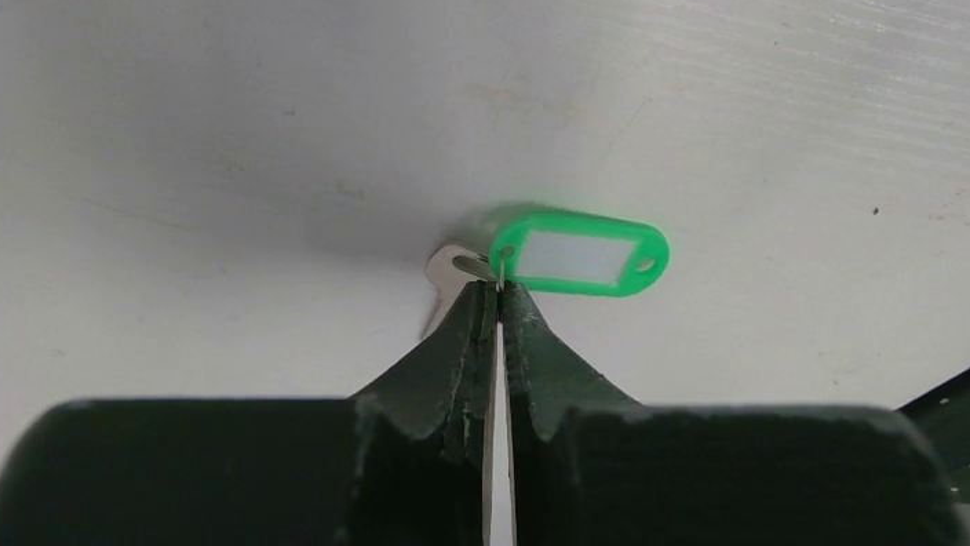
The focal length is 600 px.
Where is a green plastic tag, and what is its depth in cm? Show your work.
Position in the image: (565, 253)
Edges: (491, 245), (667, 261)
Size in the image = √((667 − 491)² + (261 − 245)²) = 177 px
Actual size ≈ 4.7 cm
Distance from the camera = focal length × actual size ÷ size in the image = 600 × 4.7 ÷ 177 = 15.9 cm
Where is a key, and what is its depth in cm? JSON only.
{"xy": [456, 266], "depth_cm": 15.5}
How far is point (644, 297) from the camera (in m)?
0.174
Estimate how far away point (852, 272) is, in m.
0.169
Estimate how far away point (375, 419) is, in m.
0.034
